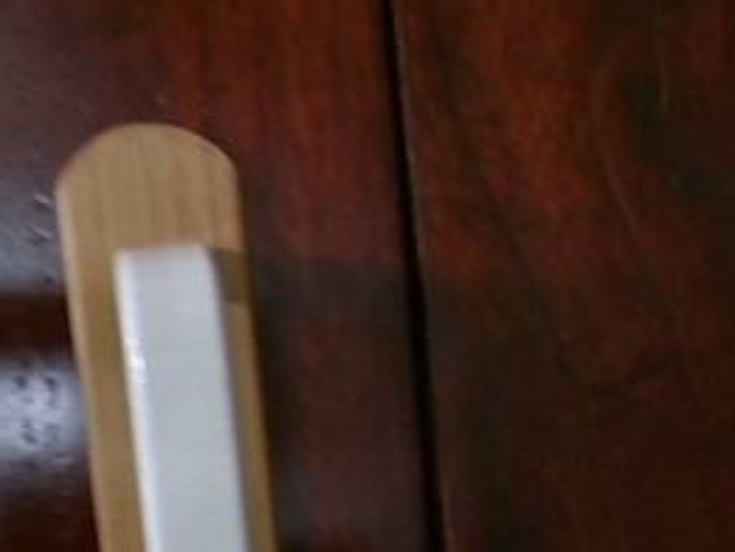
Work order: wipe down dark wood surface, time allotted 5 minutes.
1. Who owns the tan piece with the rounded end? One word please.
Unknown
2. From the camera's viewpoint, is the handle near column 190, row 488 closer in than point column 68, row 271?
yes
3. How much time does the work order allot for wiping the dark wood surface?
The work order allots 5 minutes.
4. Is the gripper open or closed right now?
I can't tell, since no gripper jaws are clearly visible in the photo.
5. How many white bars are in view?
Just one
